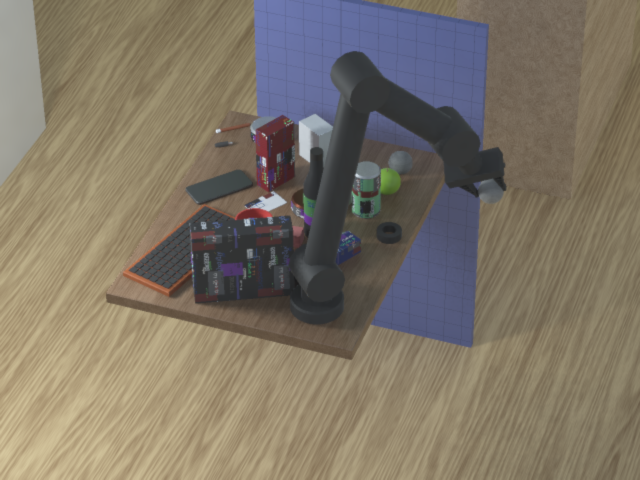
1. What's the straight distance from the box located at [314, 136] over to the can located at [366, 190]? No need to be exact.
It comes to 24 cm.
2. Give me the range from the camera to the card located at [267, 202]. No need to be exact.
I'd estimate 514 cm.
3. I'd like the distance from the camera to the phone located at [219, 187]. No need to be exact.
That's 518 cm.
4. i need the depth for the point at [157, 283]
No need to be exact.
489 cm, roughly.
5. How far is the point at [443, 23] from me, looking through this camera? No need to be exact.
It's roughly 532 cm from the lens.
